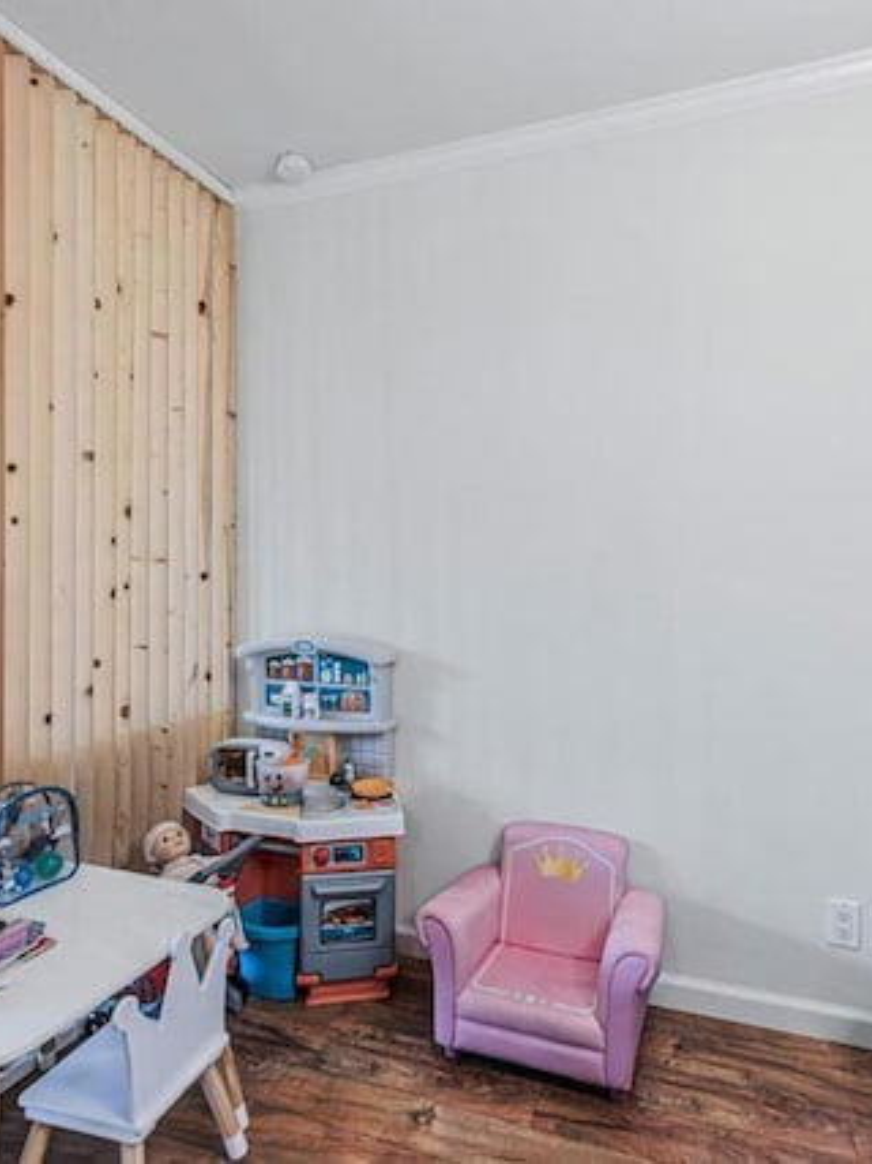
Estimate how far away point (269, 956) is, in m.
2.36
